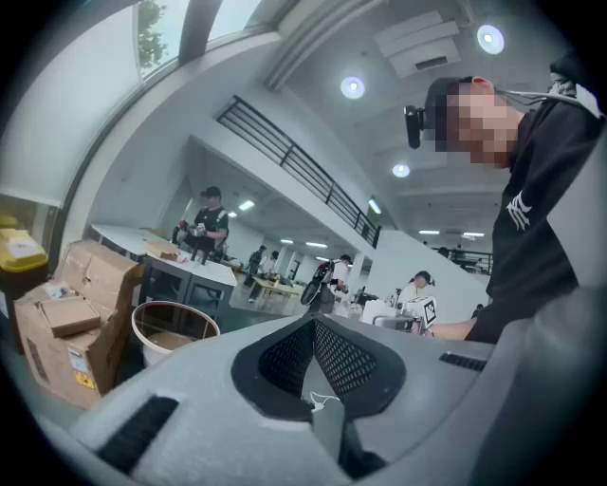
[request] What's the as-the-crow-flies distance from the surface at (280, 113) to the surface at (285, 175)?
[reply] About 1.78 meters
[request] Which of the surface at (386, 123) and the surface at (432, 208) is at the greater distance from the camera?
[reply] The surface at (432, 208)
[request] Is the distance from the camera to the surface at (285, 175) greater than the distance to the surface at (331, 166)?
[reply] Nope
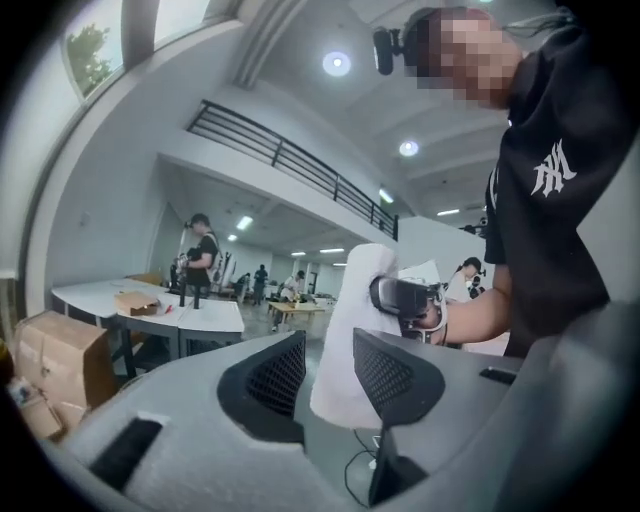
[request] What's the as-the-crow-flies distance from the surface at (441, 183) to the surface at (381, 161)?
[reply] About 2.90 meters
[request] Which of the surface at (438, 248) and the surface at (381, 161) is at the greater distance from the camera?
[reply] The surface at (381, 161)
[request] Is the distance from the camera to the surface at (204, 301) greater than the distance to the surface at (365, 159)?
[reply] Nope
